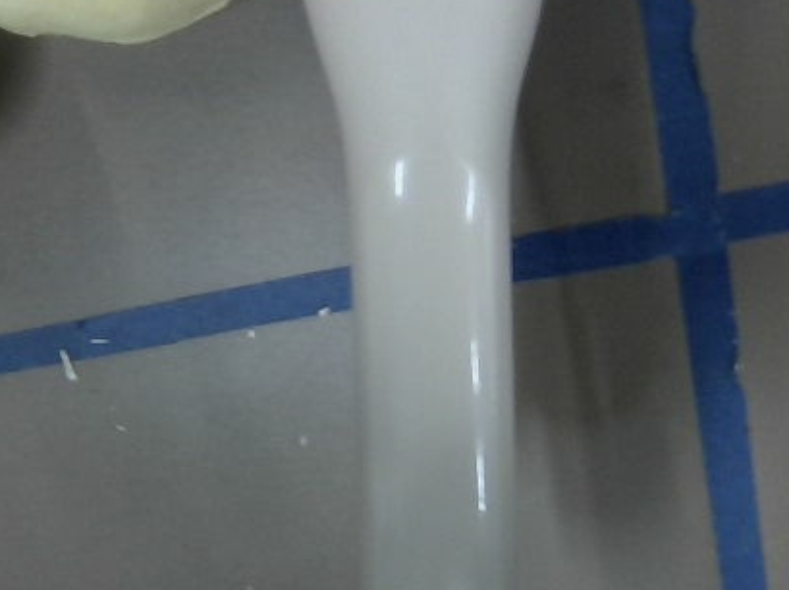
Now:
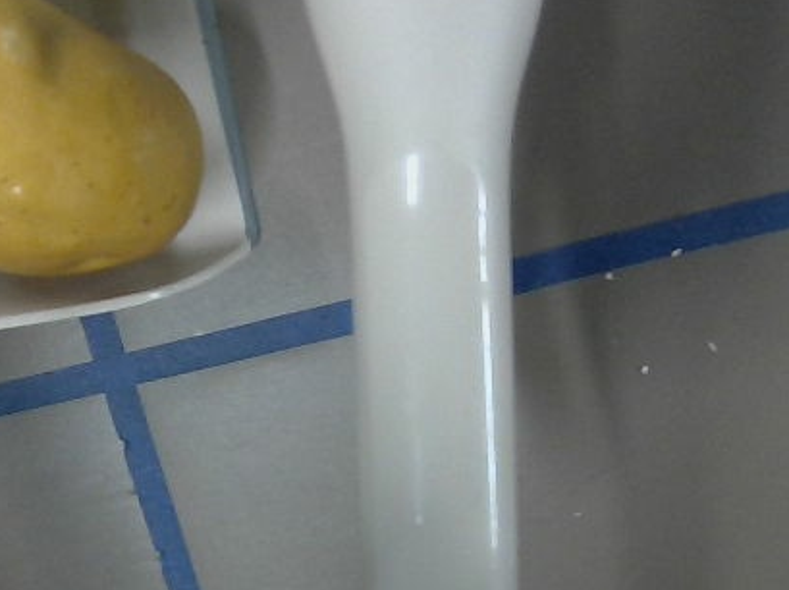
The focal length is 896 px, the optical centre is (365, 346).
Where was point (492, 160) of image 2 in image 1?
moved
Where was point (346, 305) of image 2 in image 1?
out of view
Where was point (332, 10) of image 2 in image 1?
moved
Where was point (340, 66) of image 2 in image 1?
moved
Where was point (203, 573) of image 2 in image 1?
out of view
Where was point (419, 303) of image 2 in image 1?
moved
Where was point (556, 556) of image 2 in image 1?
out of view
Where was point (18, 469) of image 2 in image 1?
out of view
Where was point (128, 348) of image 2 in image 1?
out of view
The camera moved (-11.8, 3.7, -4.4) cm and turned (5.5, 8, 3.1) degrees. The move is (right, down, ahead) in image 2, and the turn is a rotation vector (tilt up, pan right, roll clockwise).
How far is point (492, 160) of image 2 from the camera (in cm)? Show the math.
In image 1: it moved, so can't triangulate
Depth by eye ≈ 12.9 cm
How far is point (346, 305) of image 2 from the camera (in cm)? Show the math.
In image 1: out of view, so can't triangulate
Depth by eye ≈ 24.8 cm
